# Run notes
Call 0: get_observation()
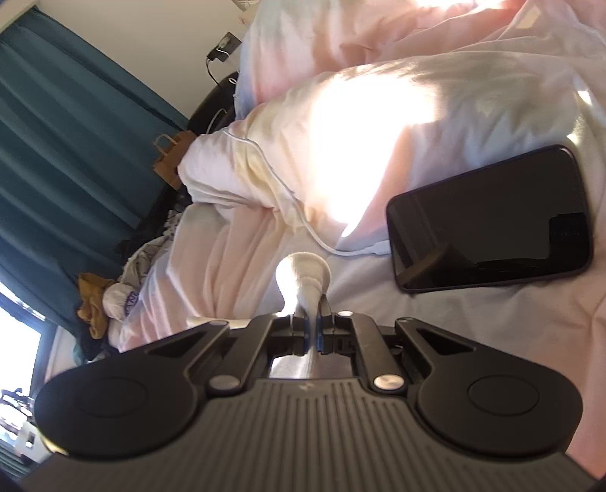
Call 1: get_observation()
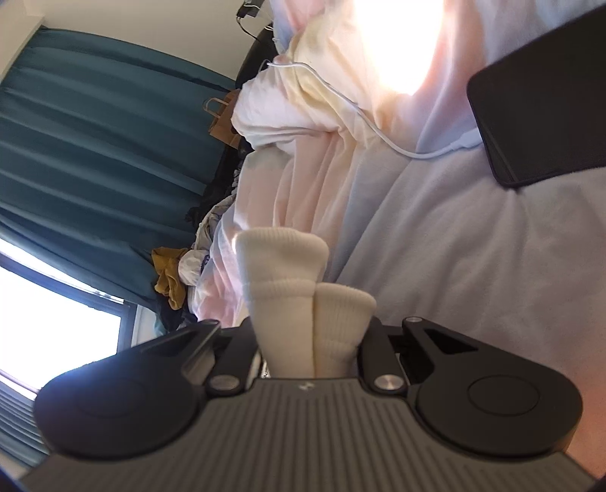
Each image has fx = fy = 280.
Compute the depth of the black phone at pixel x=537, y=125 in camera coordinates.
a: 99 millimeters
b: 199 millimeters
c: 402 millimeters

a

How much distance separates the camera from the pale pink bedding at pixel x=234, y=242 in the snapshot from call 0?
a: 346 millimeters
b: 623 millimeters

a

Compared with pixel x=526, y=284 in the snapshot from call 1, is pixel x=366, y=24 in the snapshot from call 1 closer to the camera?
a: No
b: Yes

a

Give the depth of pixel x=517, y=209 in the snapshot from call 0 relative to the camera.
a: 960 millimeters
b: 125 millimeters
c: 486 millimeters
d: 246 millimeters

b

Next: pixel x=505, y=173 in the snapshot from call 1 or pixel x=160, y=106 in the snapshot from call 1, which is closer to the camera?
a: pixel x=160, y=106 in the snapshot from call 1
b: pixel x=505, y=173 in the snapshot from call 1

b

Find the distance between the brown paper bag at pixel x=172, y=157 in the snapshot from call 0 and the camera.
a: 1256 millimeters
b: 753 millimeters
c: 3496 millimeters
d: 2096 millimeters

a

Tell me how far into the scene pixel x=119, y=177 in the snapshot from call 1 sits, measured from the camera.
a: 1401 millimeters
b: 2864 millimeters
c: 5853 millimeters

a

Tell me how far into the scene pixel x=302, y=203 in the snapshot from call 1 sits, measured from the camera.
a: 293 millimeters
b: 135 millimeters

a

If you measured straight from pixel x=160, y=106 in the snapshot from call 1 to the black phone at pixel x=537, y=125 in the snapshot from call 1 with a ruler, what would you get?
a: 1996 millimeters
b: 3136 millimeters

a

